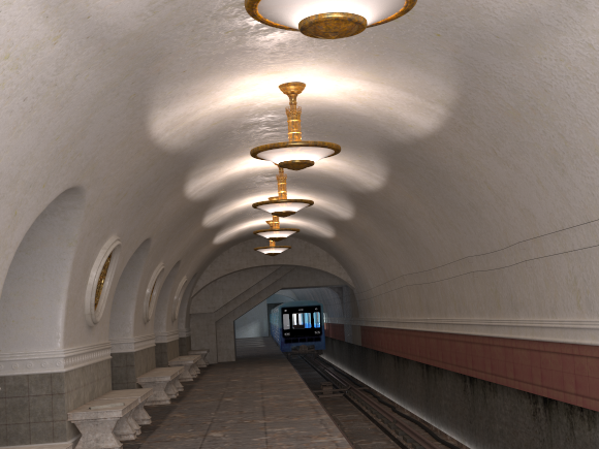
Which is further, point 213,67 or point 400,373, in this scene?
point 400,373

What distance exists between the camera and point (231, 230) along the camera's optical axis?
961 inches

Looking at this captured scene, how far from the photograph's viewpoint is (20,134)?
683cm

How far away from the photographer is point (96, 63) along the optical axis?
706cm

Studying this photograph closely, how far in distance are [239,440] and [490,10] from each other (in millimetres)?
6214

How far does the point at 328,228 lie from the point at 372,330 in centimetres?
467

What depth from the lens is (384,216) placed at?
687 inches

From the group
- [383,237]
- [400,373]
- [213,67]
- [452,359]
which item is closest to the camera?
[213,67]

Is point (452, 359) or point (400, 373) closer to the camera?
point (452, 359)

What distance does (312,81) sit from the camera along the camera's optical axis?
1011 centimetres

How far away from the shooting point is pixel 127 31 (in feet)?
22.6

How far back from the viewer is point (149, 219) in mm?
14000

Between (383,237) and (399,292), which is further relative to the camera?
(399,292)

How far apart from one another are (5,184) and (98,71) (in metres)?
1.11

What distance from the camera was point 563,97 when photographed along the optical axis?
24.7 ft

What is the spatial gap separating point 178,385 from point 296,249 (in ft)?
34.7

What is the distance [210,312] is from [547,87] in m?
23.2

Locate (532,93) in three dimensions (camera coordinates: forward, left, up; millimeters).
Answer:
(7921, -2035, 1147)

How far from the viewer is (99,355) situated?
12.9 m

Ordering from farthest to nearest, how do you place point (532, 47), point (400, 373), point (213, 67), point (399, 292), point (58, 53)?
point (400, 373) > point (399, 292) > point (213, 67) > point (532, 47) > point (58, 53)

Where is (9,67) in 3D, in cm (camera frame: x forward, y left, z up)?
(590, 180, 98)

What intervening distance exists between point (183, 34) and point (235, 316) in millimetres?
24396

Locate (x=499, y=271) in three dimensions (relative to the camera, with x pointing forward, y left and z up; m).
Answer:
(12.28, -2.72, -0.64)
